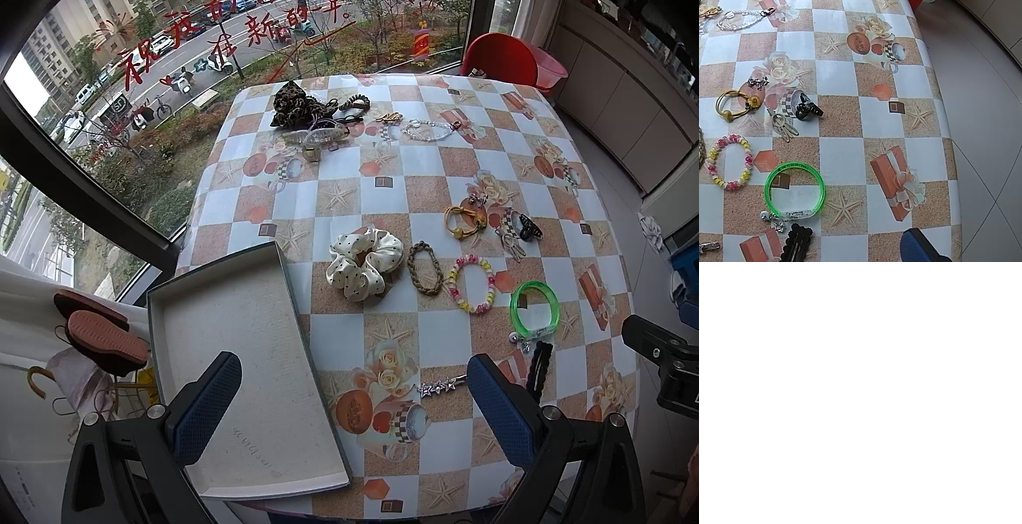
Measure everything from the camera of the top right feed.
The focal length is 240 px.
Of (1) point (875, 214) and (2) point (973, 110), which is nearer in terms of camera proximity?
(1) point (875, 214)

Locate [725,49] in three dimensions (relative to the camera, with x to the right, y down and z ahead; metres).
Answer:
(-0.215, -0.147, 0.343)

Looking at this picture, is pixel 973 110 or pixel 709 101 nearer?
pixel 709 101

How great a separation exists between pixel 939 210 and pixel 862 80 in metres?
0.227

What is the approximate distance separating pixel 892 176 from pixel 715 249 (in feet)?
0.847

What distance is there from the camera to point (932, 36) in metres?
1.328

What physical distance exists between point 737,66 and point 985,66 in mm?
1486

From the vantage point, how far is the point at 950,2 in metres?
1.562

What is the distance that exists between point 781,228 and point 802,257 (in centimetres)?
4.5

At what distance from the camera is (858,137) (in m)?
0.339

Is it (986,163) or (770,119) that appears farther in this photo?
(986,163)

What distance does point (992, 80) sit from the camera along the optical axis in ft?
4.411

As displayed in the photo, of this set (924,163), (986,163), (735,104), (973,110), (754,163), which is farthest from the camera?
(973,110)

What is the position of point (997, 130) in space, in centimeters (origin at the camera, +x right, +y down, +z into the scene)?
(77.9, -2.9, 119.9)

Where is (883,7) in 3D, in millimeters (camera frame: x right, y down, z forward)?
(62, -256, 457)

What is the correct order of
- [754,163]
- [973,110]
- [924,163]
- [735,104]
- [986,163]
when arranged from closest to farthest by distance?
[754,163], [735,104], [924,163], [986,163], [973,110]

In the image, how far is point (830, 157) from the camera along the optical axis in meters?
0.319

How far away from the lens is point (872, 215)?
0.998 ft

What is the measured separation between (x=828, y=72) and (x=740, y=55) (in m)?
0.147

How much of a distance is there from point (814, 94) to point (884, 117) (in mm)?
111

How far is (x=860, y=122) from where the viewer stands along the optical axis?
34.8cm

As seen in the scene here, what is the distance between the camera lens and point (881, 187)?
0.321 metres

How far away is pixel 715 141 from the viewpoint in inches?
11.22
